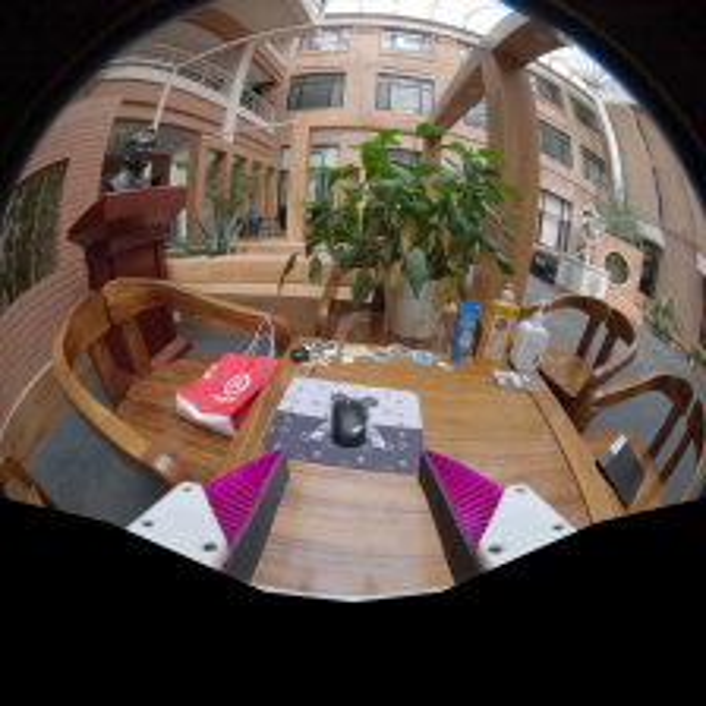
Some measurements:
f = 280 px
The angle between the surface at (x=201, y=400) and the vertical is 65°.
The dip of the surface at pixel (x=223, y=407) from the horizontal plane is 20°.
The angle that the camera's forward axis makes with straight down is 60°.
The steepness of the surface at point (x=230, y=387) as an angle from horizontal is 17°.
